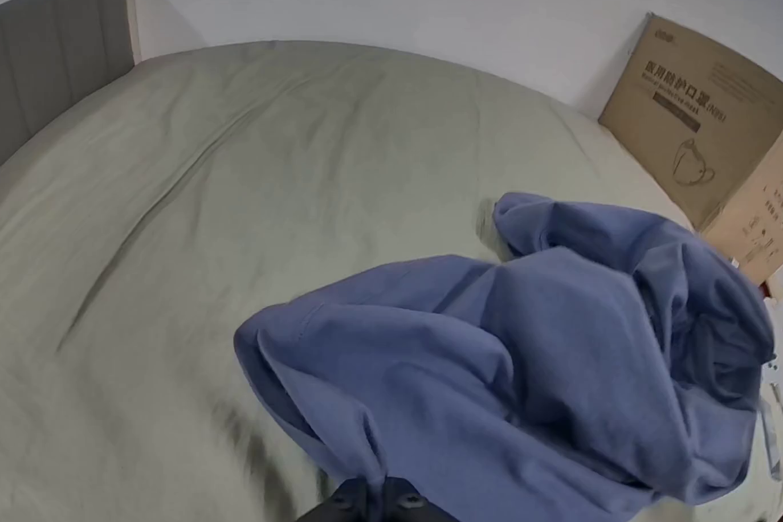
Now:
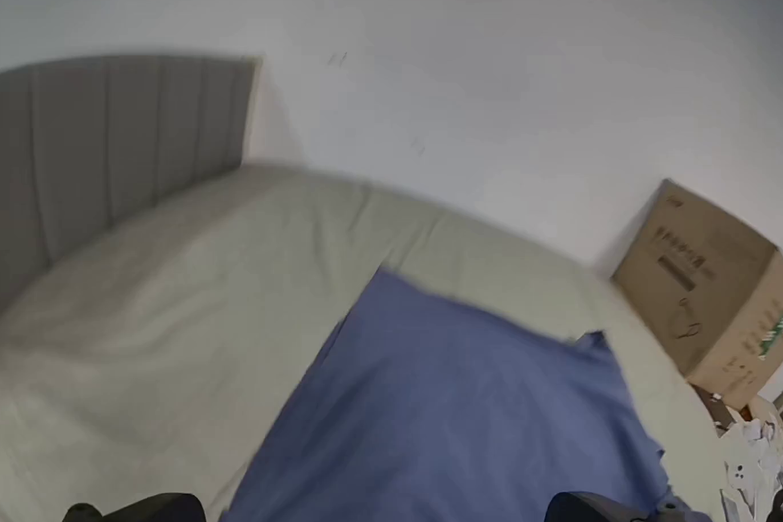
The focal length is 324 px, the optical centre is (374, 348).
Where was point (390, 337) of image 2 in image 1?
[223, 174]
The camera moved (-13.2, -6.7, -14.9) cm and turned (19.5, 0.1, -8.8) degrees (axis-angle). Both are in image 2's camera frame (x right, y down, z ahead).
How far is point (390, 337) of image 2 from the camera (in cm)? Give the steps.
Match in image 1: (223, 174)
Lens distortion: too large to triangulate
Estimated depth: about 42.1 cm
